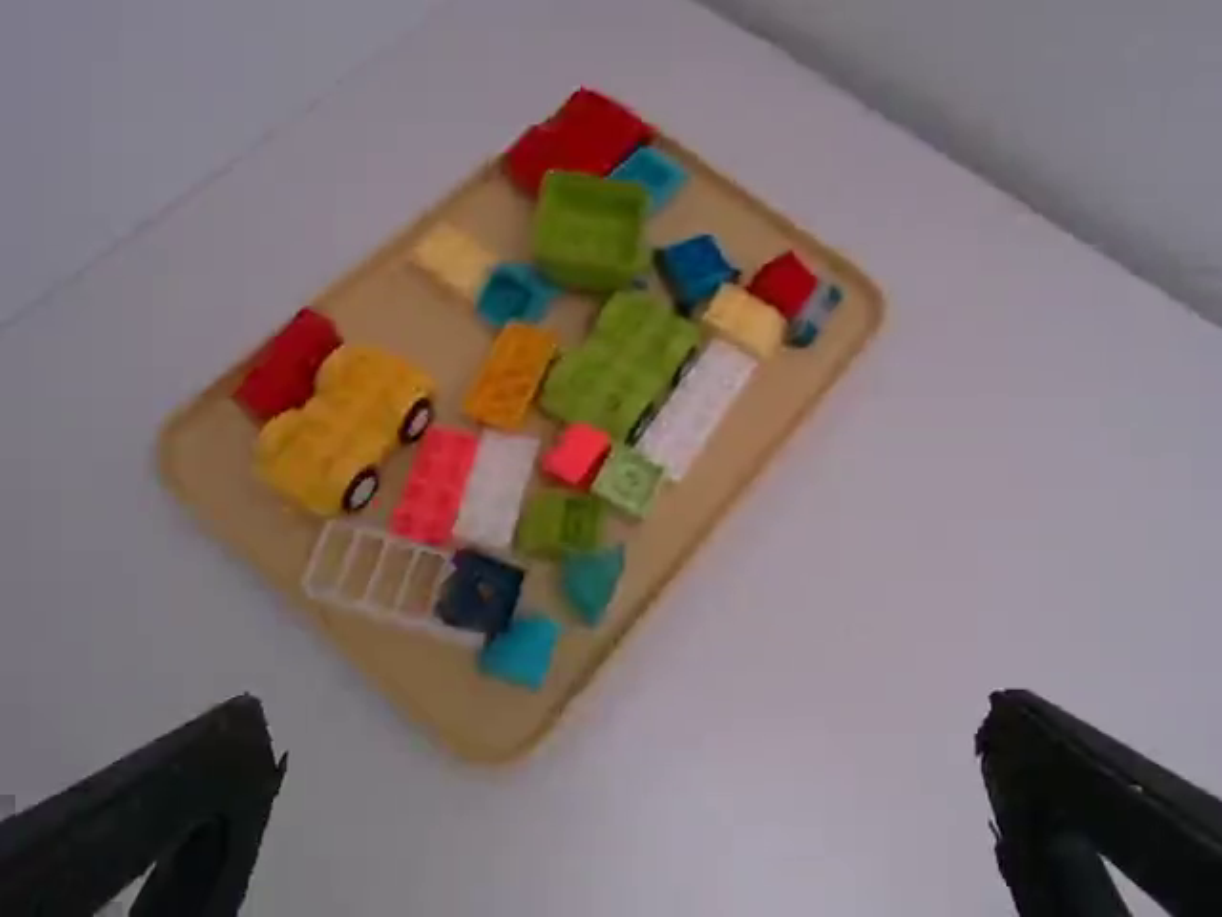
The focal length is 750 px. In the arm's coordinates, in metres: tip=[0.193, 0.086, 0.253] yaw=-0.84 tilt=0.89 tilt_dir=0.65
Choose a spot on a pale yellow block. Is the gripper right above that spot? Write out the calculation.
Pale yellow block: pixel (745, 319)
Spot straight below the gripper: (571, 789)
Offset right in the image ~ 0.095 m
Offset up in the image ~ 0.257 m
Image right, in the arm's axes = (cos(yaw), sin(yaw)) = (cos(-0.84), sin(-0.84)) = (0.667, -0.745)
Image up, in the arm's axes = (-sin(yaw), cos(yaw)) = (0.745, 0.667)
Move = offset right * image right + offset up * image up = 0.095 * (0.667, -0.745) + 0.257 * (0.745, 0.667) = (0.255, 0.101) m
Target = tip + move = (0.193, 0.086) + (0.255, 0.101) = (0.448, 0.187) m
Length of the move = sqrt(0.255**2 + 0.101**2) = 0.274 m
Lined up (within 0.02 m)? 0.274 >= 0.02, so no
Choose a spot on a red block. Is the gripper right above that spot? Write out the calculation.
Red block: pixel (277, 383)
Spot straight below the gripper: (571, 789)
Offset right in the image ~ -0.164 m
Offset up in the image ~ 0.198 m
Image right, in the arm's axes = (cos(yaw), sin(yaw)) = (cos(-0.84), sin(-0.84)) = (0.667, -0.745)
Image up, in the arm's axes = (-sin(yaw), cos(yaw)) = (0.745, 0.667)
Move = offset right * image right + offset up * image up = -0.164 * (0.667, -0.745) + 0.198 * (0.745, 0.667) = (0.038, 0.254) m
Target = tip + move = (0.193, 0.086) + (0.038, 0.254) = (0.231, 0.340) m
Length of the move = sqrt(0.038**2 + 0.254**2) = 0.257 m
Lined up (within 0.02 m)? 0.257 >= 0.02, so no
